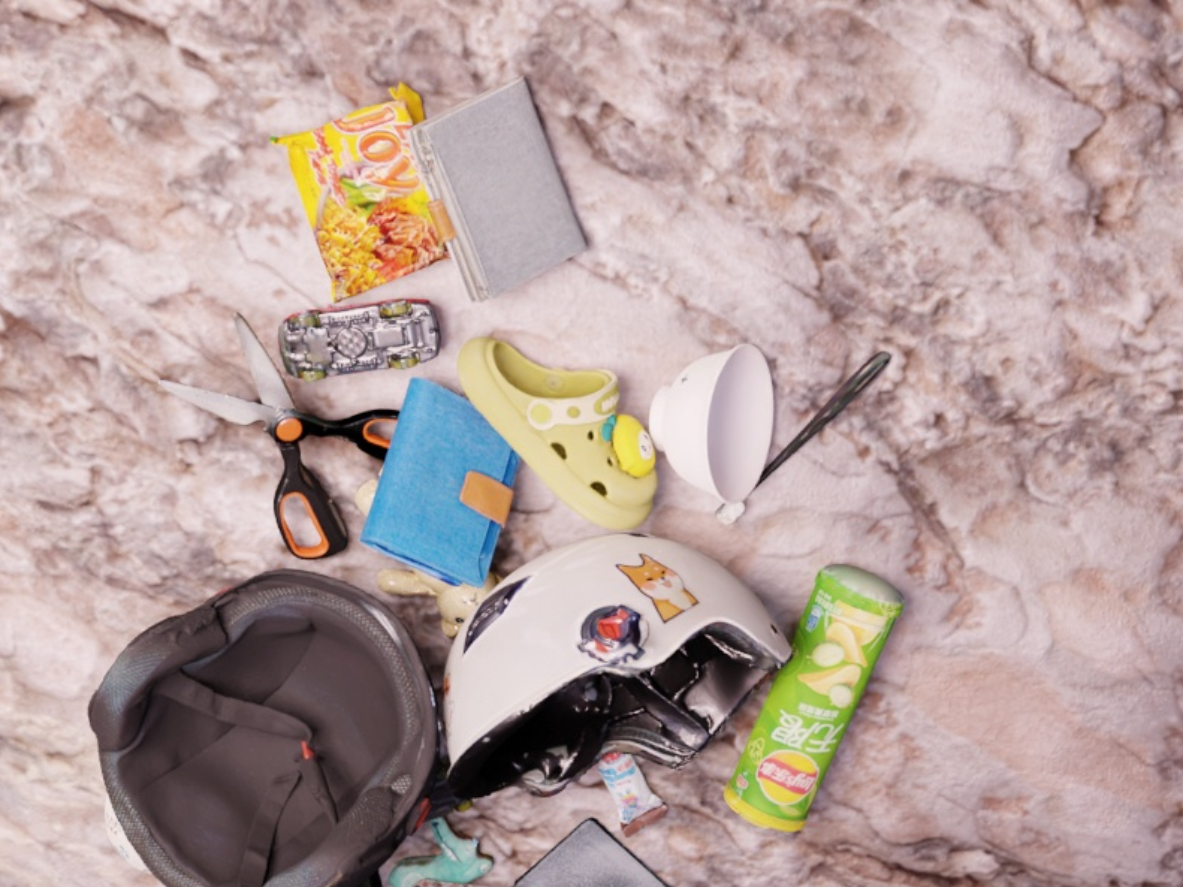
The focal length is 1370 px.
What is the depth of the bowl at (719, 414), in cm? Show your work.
Edge pixels: (737, 345), (737, 504)
True span across the line of sight ≈ 11.9 cm
Apparent span = 504 − 345 = 159 px
Distance = focal length × true span / apparent span = 1370 × 11.9 / 159 = 102.5 cm
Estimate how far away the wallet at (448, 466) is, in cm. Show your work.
Edge pixels: (467, 400), (411, 569)
True span across the line of sight ≈ 13.1 cm
Apparent span = √((467 − 411)² + (569 − 400)²) = 178 px
Distance = focal length × true span / apparent span = 1370 × 13.1 / 178 = 100.8 cm
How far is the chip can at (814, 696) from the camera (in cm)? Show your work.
Edge pixels: (870, 572), (754, 824)
True span across the line of sight ≈ 22.5 cm
Apparent span = √((870 − 754)² + (824 − 572)²) = 277 px
Distance = focal length × true span / apparent span = 1370 × 22.5 / 277 = 111.3 cm
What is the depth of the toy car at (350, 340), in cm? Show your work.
Edge pixels: (279, 350), (439, 328)
True span across the line of sight ≈ 11.9 cm
Apparent span = √((439 − 279)² + (350 − 328)²) = 162 px
Distance = focal length × true span / apparent span = 1370 × 11.9 / 162 = 100.6 cm
